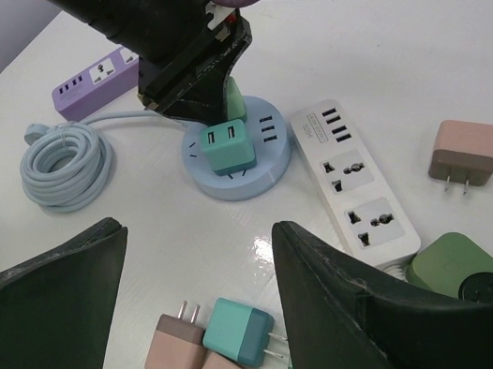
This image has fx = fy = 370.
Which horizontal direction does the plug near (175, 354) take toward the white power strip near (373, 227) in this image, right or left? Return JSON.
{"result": "right"}

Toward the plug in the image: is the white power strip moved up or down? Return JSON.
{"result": "down"}

